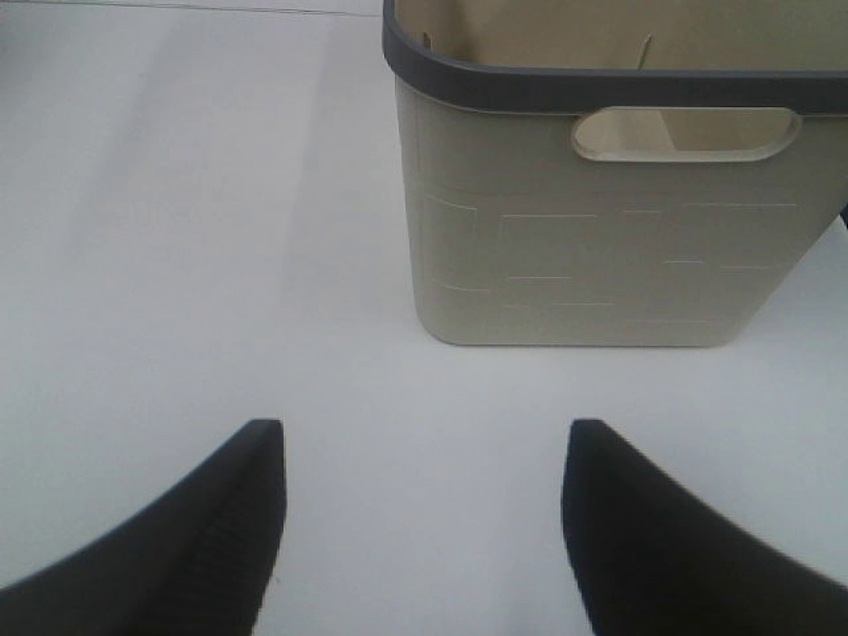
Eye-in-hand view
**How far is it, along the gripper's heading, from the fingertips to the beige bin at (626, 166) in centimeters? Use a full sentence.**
Measured along the approach axis, the fingertips are short of the beige bin by 15.1 cm.

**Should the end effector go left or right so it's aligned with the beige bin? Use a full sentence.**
In this image, the beige bin sits on the gripper's right.

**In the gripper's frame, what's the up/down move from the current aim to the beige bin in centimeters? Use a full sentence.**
The TCP, moving up or down in the tool frame to center on the beige bin, needs to go 2.8 cm up.

